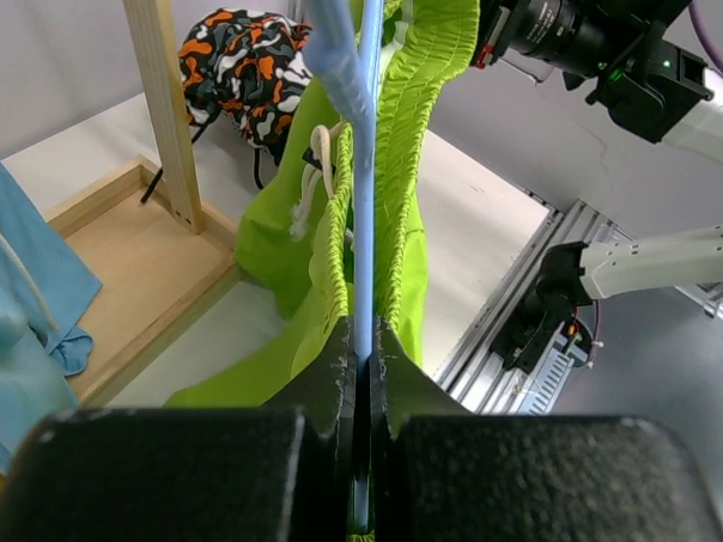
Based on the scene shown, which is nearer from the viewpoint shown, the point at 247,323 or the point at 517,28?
the point at 517,28

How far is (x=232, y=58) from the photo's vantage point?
2.132 feet

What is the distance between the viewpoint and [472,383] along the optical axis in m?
0.658

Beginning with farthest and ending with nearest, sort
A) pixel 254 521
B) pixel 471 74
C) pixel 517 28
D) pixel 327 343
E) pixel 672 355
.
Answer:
1. pixel 471 74
2. pixel 672 355
3. pixel 517 28
4. pixel 327 343
5. pixel 254 521

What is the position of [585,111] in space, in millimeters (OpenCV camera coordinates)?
(391, -277, 795)

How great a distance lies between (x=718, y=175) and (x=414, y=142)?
0.759 m

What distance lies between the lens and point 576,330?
73.5cm

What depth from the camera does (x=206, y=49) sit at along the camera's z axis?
0.660m

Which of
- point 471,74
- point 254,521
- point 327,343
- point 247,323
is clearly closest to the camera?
point 254,521

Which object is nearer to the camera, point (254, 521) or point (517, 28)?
point (254, 521)

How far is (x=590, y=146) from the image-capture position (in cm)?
82.5

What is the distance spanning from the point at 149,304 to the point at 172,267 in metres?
0.064

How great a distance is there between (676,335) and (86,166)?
3.297ft

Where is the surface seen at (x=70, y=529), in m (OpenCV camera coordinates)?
(-0.018, 0.016, 0.029)

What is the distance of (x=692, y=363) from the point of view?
0.750 m

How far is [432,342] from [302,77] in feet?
1.333

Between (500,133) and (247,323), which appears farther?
(500,133)

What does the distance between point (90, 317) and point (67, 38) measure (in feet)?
1.358

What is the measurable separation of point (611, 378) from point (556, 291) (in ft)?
0.659

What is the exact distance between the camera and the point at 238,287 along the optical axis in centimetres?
67.5

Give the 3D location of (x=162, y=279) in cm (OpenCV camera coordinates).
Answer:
(-27.5, 1.1, 64.3)

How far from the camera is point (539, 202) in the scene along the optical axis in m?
0.912

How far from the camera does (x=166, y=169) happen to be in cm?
61.3
